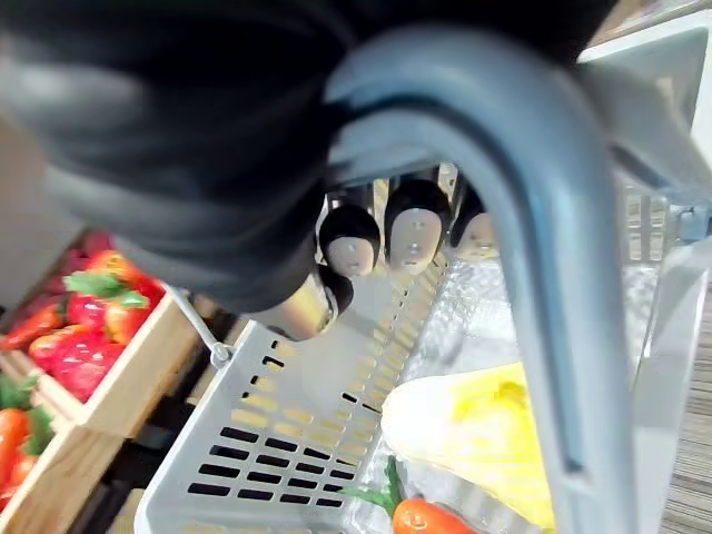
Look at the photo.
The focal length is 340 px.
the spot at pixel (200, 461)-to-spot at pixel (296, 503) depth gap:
2.4 inches
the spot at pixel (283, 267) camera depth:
3.0 inches
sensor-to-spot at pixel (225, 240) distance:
2.5 inches
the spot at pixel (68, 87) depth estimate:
1.6 inches
